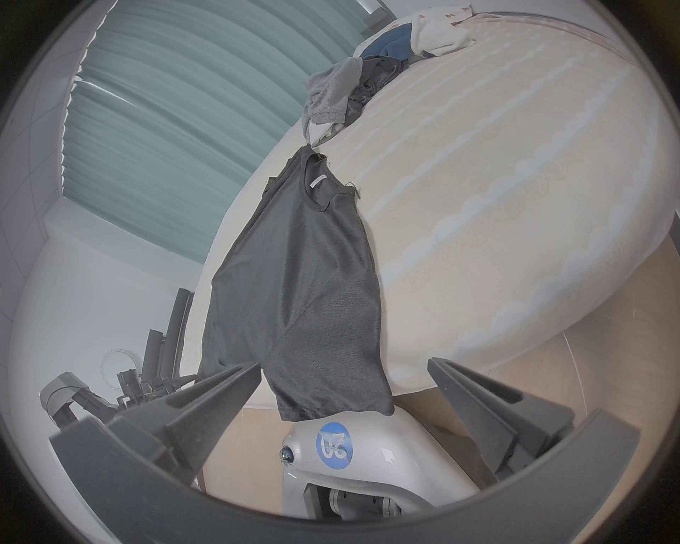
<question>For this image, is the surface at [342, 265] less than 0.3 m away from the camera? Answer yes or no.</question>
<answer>Yes</answer>
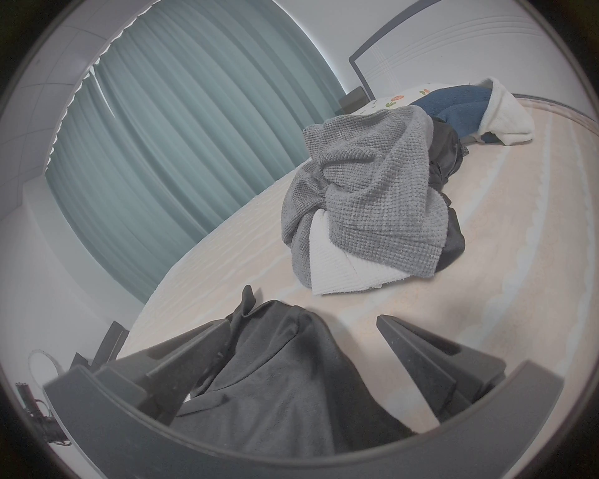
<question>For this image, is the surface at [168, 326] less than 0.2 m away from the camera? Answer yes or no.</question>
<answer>No</answer>
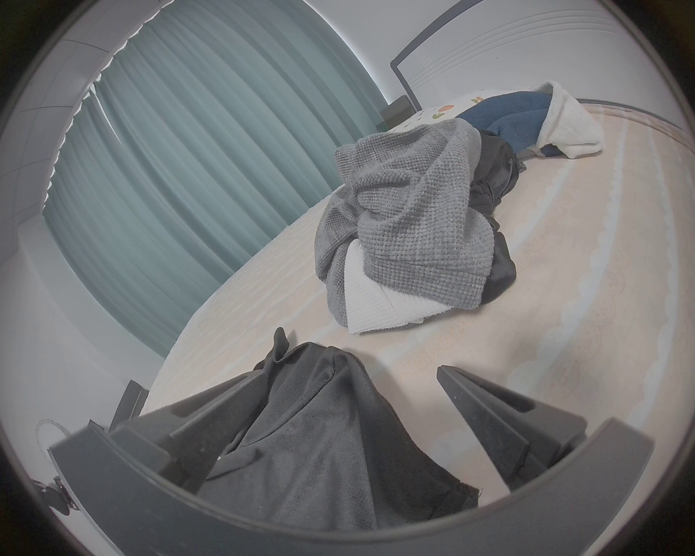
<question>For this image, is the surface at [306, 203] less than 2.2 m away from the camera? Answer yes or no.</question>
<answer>Yes</answer>
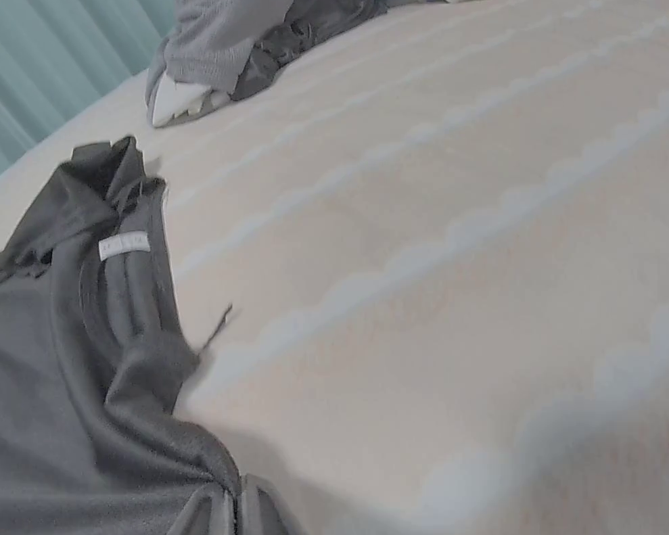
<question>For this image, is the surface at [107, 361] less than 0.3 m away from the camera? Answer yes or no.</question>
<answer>Yes</answer>
